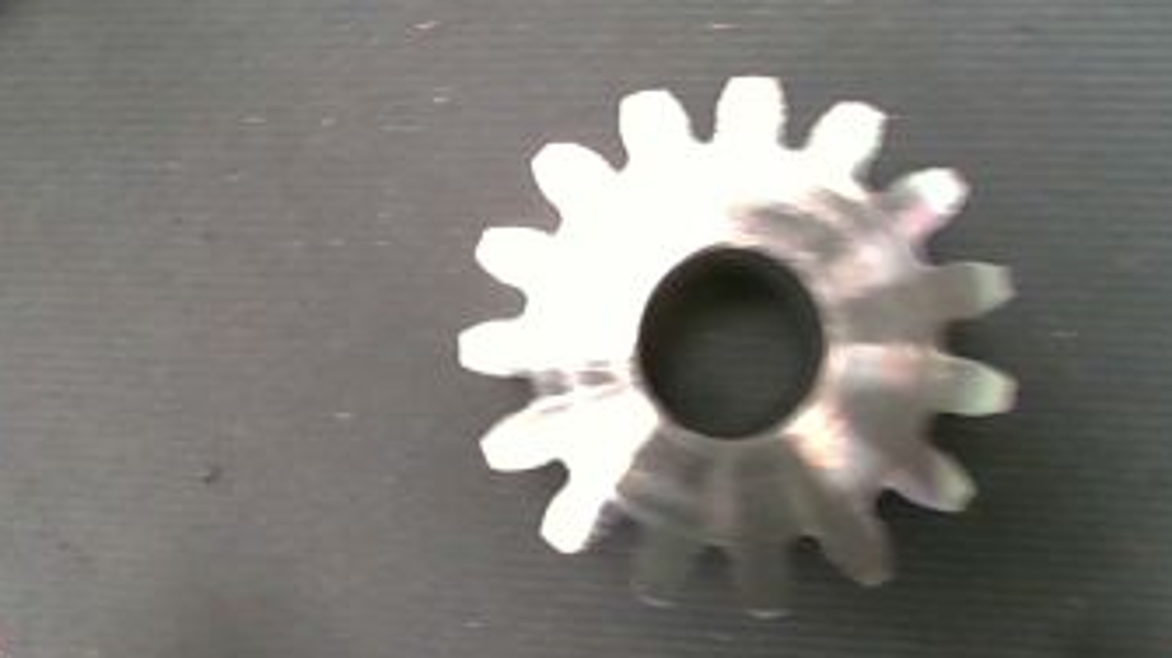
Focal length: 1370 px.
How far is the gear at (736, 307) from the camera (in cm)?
10.3
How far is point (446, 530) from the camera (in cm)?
13.0
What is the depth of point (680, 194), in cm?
10.4
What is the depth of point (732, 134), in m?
0.104
